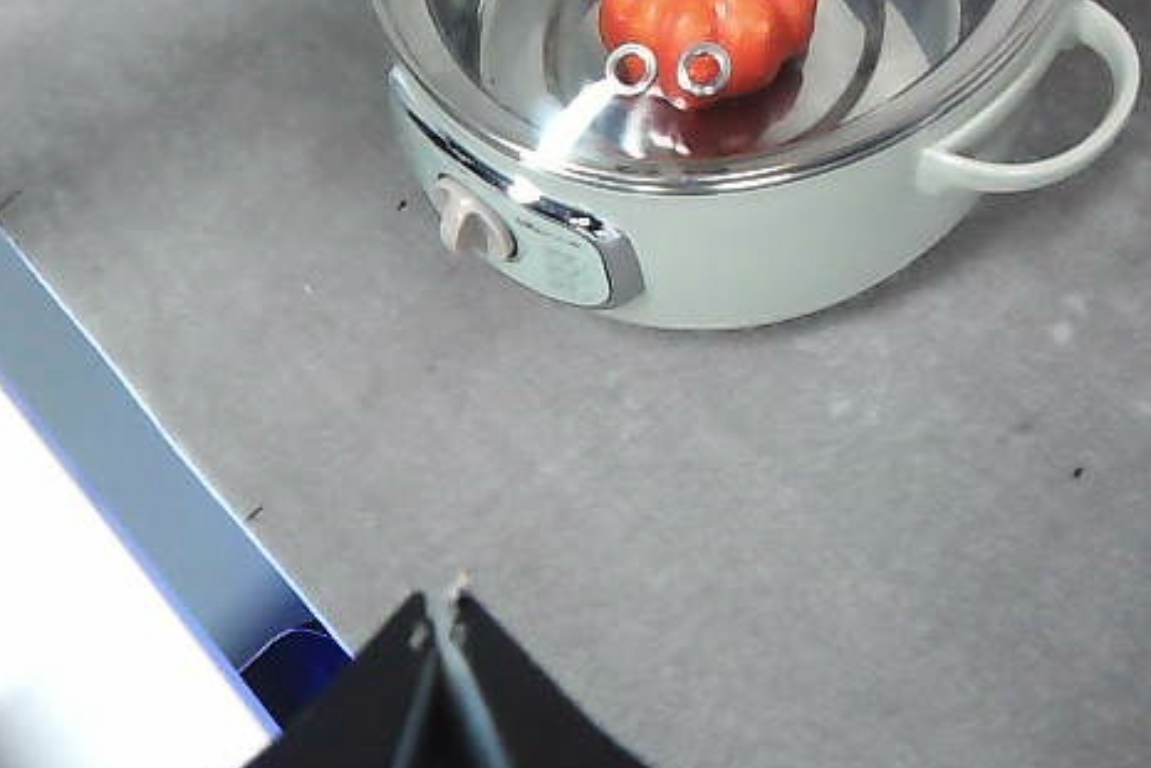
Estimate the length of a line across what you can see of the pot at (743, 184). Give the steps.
Actual size ≈ 23.8 cm
Edges: (389, 73), (1139, 73)
Size in the image = 1139 − 389 = 750 px
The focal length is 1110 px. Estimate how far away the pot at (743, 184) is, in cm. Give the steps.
Distance = focal length × actual size / size in the image = 1110 × 23.8 / 750 = 35.2 cm
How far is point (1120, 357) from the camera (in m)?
0.426
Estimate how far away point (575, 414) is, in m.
0.470
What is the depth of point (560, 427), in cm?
47.0
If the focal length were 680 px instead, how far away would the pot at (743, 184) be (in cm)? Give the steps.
Distance = focal length × actual size / size in the image = 680 × 23.8 / 750 = 21.6 cm
